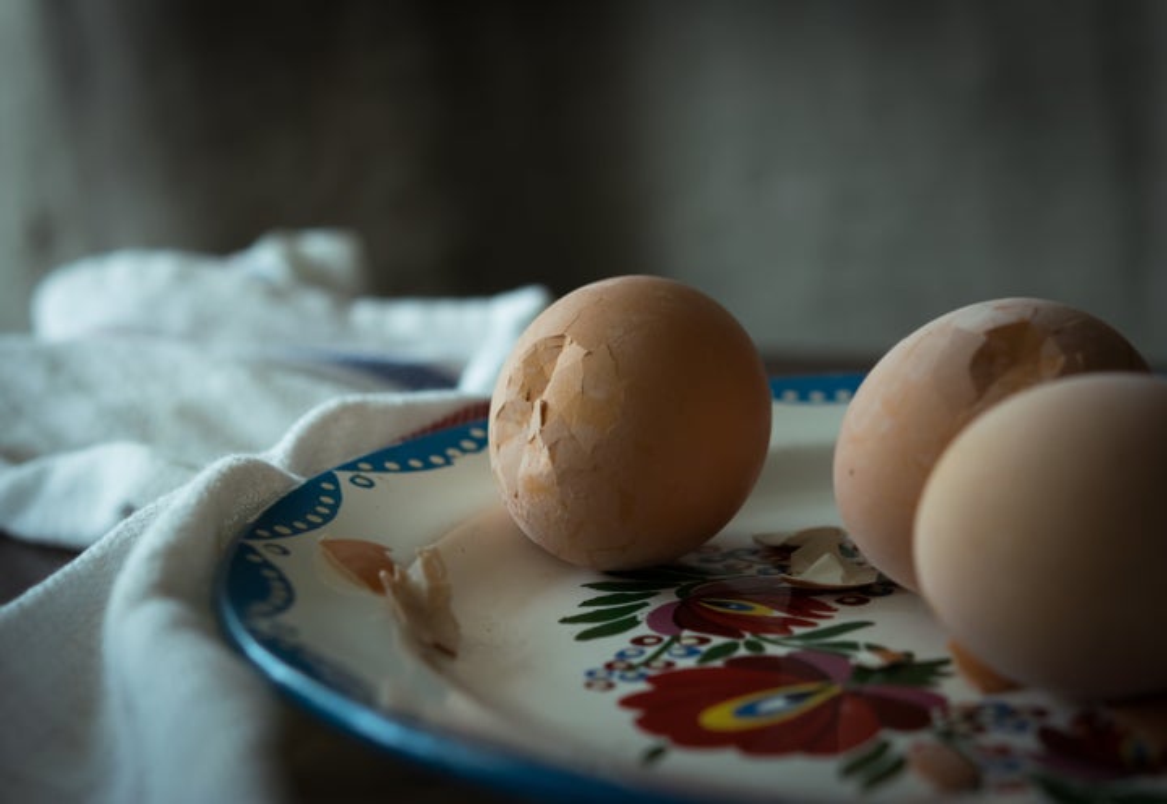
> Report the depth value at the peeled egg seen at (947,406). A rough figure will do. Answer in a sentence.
I'd say 11in.
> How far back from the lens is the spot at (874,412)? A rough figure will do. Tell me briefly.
12in from the camera.
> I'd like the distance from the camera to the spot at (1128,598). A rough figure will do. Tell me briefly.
10in, roughly.
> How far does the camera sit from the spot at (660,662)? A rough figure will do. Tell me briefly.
Somewhere near 11in.
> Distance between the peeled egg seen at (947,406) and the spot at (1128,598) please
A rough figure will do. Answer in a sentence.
They're about 2in apart.
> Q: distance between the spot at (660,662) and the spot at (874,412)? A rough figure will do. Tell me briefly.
Straight line: 2in.
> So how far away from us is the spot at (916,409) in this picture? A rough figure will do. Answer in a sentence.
It's 11in away.
